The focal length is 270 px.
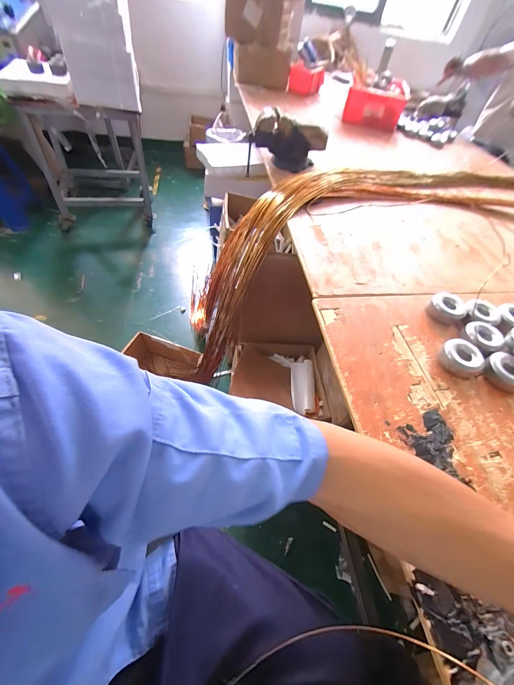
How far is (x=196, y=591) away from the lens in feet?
1.296

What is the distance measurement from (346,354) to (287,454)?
362 millimetres

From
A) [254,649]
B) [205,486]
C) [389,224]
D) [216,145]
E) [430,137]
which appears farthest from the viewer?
[216,145]

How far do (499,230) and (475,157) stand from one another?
0.647 metres

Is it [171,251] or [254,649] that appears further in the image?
[171,251]

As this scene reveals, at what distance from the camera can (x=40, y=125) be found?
1.732 meters

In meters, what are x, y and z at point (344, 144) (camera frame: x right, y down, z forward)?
(0.409, -0.924, 1.251)

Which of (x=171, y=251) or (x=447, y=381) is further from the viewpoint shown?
(x=171, y=251)

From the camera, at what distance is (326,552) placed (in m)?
0.953

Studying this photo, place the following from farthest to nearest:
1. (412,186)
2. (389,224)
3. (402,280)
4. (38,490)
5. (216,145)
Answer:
(216,145) > (412,186) > (389,224) > (402,280) > (38,490)

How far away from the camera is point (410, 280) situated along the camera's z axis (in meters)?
0.678

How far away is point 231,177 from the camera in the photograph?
1.489 meters

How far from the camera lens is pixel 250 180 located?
60.58 inches

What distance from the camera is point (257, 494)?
0.182 meters

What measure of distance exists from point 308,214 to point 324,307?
373 mm

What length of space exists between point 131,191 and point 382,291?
7.931 feet

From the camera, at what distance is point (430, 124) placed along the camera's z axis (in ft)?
4.283

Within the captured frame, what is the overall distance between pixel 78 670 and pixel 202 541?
7.68 inches

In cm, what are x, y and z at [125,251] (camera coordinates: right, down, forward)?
(-92.0, -64.2, 188.6)

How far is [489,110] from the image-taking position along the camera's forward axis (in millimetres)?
1475

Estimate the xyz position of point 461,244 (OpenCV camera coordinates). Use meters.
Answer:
(0.606, -0.291, 0.796)

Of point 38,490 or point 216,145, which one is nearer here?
point 38,490

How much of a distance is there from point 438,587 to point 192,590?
0.331 metres
